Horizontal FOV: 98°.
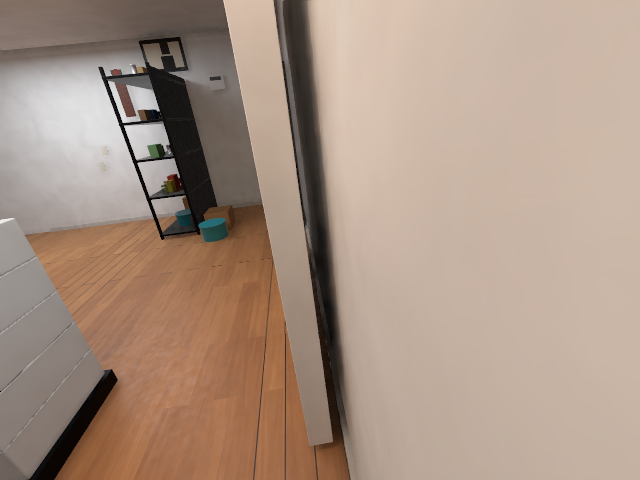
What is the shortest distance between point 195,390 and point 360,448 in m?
1.208

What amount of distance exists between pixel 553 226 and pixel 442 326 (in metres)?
0.118

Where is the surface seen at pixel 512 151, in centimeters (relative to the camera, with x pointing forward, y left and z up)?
(11.4, -7.8, 3.6)

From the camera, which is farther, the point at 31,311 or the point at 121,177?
the point at 121,177

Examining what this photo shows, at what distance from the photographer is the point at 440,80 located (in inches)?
6.20

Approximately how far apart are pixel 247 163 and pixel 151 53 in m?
2.041

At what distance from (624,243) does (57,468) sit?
84.16 inches

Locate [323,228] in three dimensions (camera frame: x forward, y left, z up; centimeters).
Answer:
(113.7, -1.4, 4.7)

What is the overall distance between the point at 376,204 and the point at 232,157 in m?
5.061

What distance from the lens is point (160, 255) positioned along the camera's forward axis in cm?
357.7

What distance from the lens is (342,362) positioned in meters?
1.127

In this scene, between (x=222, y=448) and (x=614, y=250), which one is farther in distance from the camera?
(x=222, y=448)

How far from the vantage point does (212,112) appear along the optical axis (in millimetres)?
4600

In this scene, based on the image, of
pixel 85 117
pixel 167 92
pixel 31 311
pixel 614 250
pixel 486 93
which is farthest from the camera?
pixel 85 117

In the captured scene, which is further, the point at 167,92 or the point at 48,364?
the point at 167,92

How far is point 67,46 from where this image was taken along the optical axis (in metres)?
4.058

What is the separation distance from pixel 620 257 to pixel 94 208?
6.432m

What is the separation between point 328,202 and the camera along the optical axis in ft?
2.684

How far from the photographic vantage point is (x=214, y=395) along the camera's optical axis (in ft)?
5.377

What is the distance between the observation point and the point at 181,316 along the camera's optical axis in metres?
2.364

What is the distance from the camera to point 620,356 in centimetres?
8.4

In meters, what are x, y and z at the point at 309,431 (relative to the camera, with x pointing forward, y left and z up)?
(1.244, 0.047, -0.851)

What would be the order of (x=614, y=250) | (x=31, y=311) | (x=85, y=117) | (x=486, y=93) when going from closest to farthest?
1. (x=614, y=250)
2. (x=486, y=93)
3. (x=31, y=311)
4. (x=85, y=117)
